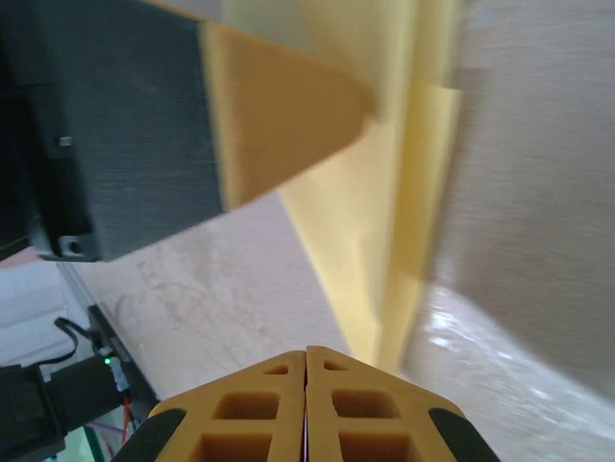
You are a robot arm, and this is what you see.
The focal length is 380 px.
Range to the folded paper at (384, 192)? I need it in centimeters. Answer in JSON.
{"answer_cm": 11.1}
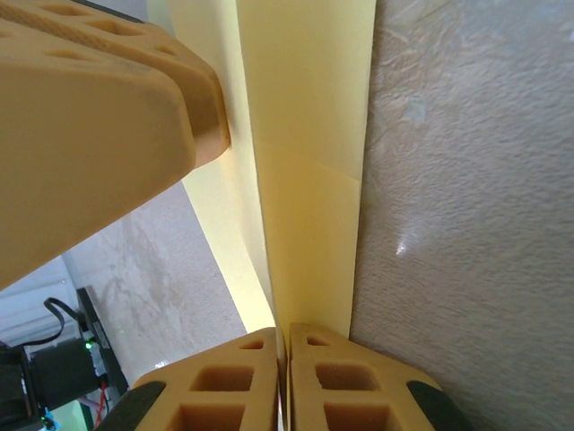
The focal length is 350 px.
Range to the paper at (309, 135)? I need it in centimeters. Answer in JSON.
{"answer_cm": 7.1}
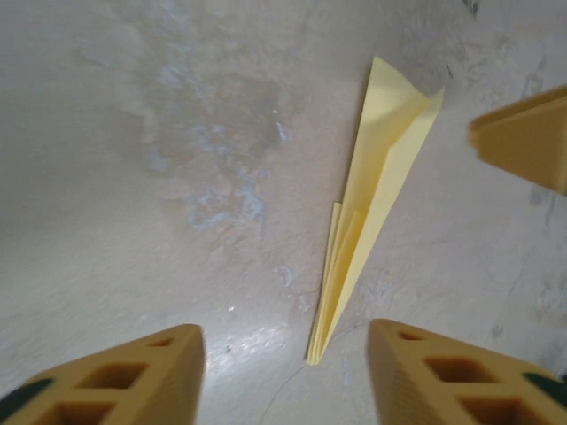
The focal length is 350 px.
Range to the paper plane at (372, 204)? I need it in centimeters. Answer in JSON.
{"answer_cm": 23.0}
